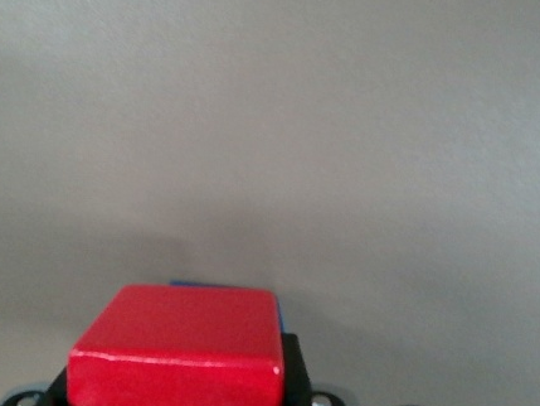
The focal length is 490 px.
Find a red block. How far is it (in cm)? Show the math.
Position in the image: (175, 373)
Edge pixels: (68, 384), (282, 384)
Apparent size = 282 - 68 = 214 px
Actual size ~ 5.2 cm
Depth = focal length * actual size / apparent size = 490 * 5.2 / 214 = 11.9 cm
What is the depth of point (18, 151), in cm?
21.5
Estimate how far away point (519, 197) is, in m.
0.216
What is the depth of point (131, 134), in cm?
21.3
